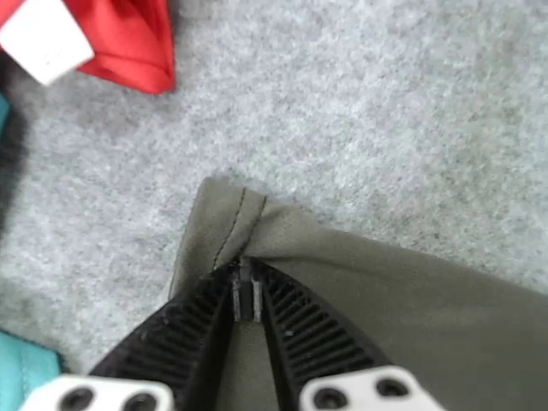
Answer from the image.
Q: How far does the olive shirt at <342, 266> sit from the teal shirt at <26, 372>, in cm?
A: Around 10.0 cm
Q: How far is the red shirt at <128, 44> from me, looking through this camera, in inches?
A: Around 3.8 in
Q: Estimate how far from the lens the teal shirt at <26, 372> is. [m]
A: Around 0.116 m
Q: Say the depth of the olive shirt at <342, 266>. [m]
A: Around 0.120 m
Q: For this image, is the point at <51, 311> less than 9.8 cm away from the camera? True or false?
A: False
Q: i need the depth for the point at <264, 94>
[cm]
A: Around 11.6 cm
